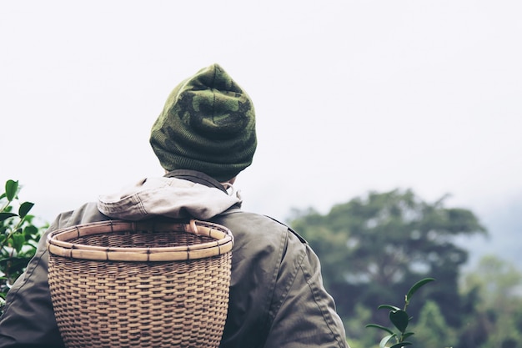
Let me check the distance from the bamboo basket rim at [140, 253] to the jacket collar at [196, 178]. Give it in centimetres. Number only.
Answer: 46.2
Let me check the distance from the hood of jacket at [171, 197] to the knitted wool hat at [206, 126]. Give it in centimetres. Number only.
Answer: 24.8
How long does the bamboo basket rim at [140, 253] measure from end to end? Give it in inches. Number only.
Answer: 13.0
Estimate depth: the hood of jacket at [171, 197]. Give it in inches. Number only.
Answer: 77.2
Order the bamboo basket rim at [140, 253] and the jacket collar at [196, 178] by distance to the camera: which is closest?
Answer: bamboo basket rim
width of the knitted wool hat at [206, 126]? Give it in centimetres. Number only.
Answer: 22.3
